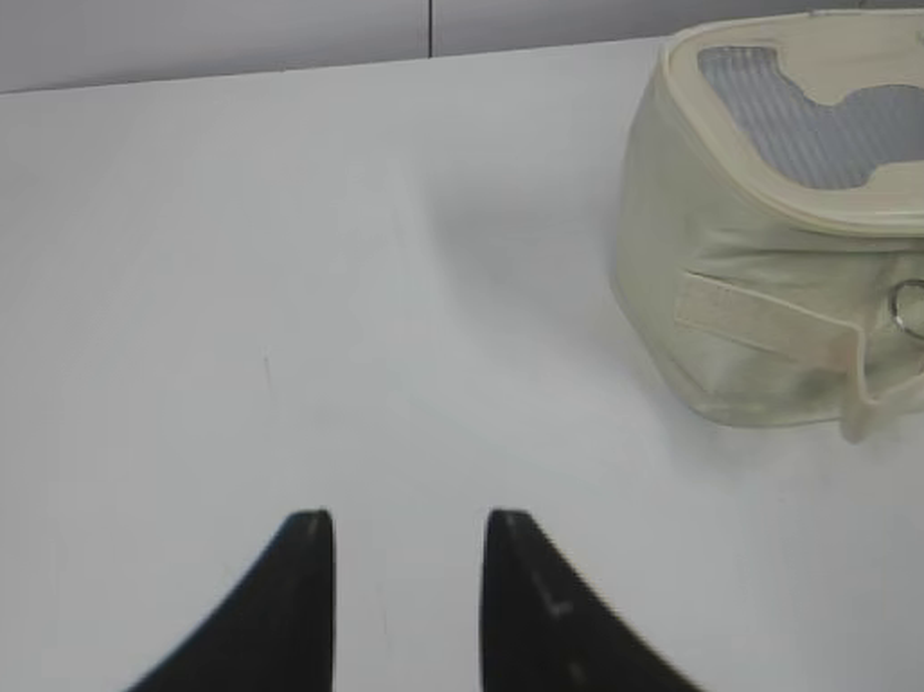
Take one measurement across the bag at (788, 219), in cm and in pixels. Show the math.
Physical size ≈ 20.6 cm
Endpoints: (788, 17), (788, 423)
Size in pixels = 423 − 17 = 406 px
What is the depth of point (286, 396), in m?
0.480
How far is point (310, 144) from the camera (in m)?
0.648
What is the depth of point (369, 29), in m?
0.730
